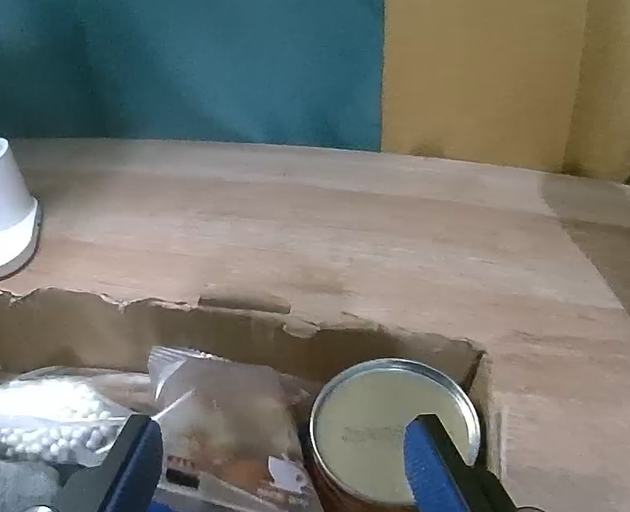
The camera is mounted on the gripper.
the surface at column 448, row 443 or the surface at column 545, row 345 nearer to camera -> the surface at column 448, row 443
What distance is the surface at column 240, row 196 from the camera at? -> approx. 38.4cm
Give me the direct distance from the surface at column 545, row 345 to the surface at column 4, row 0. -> approx. 54.1cm
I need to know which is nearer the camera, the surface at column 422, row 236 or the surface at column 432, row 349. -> the surface at column 432, row 349
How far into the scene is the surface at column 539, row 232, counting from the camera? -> approx. 33.8cm
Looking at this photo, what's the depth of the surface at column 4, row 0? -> approx. 36.3cm
